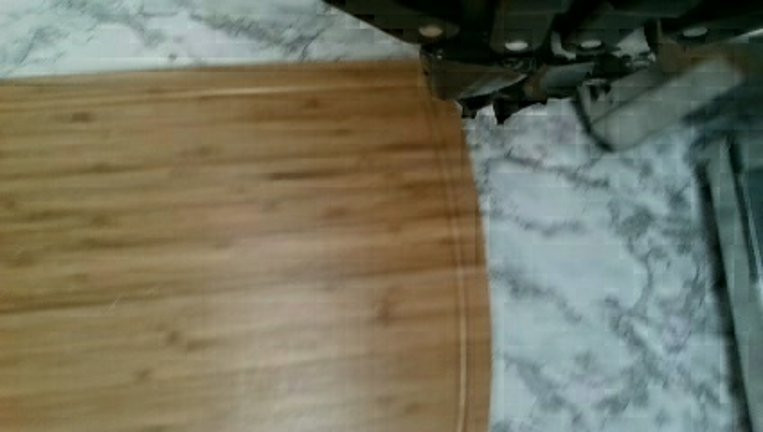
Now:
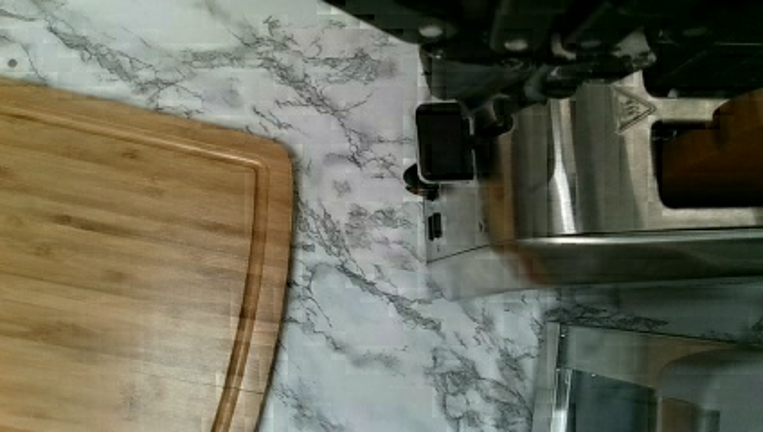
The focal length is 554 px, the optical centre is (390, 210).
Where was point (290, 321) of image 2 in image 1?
[482, 213]
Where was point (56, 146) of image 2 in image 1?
[246, 116]
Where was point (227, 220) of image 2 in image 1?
[409, 139]
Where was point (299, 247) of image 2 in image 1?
[469, 149]
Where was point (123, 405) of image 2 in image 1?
[377, 317]
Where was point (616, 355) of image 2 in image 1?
out of view
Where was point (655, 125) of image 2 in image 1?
out of view
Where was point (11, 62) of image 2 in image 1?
[171, 56]
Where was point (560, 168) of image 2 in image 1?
out of view
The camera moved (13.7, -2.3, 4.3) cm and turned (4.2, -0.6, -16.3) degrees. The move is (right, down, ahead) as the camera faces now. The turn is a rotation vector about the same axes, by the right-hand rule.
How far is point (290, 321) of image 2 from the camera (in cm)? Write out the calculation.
In image 1: (482, 213)
Lens distortion: small
Without the rotation = (482, 213) rotated by (-4.2, 0.6, 16.3) degrees = (478, 280)
Disparity in x = 478 - 290 = 188 px
Pixels from centre = 478 - 390 = 88 px
Depth = (focal length * move right - pixels from centre * move ahead) / disparity = (554 * 13.7 - 88 * 4.3) / 188 = (7589.8 - 378.4) / 188 = 7211.4 / 188 = 38.4 cm
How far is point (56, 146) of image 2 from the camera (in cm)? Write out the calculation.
In image 1: (246, 116)
Lens distortion: small
Without the rotation = (246, 116) rotated by (-4.2, 0.6, 16.3) degrees = (280, 122)
Disparity in x = 280 - 56 = 224 px
Pixels from centre = 280 - 390 = -110 px
Depth = (focal length * move right - pixels from centre * move ahead) / disparity = (554 * 13.7 - (-110) * 4.3) / 224 = (7589.8 - (-473)) / 224 = 8062.8 / 224 = 36.0 cm
